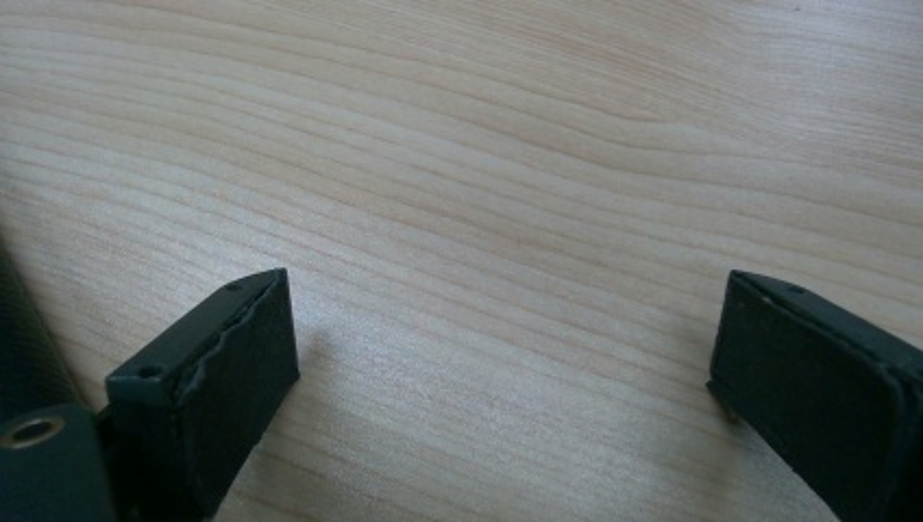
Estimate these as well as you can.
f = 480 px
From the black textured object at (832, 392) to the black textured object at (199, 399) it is 9cm.
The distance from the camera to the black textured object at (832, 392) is 7cm.
